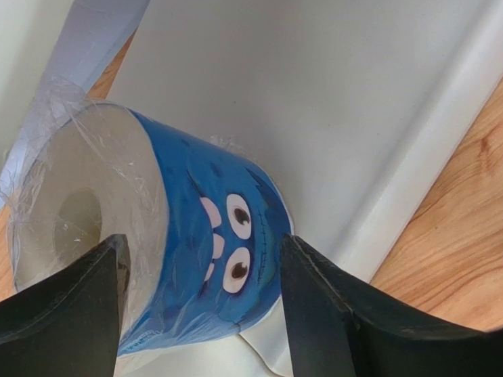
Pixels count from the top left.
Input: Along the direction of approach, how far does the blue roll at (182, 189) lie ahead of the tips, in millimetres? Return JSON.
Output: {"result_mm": 29}
